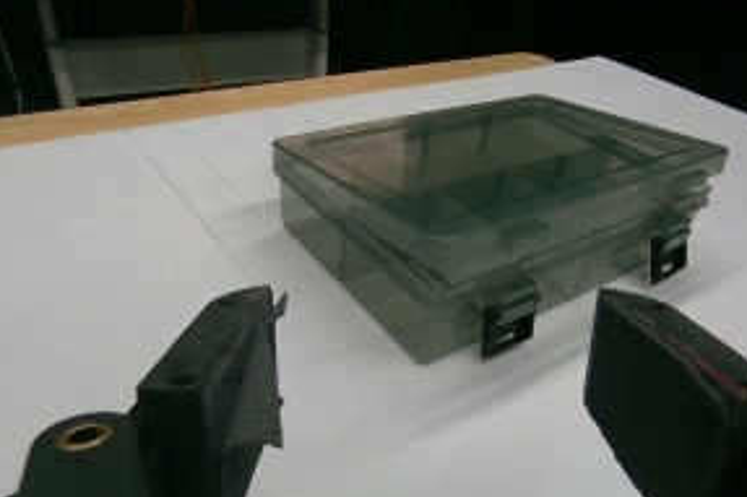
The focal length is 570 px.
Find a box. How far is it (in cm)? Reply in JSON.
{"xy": [508, 235], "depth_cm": 21.5}
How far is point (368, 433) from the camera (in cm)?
20.5
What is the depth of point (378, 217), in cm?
22.5
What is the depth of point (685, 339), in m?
0.080
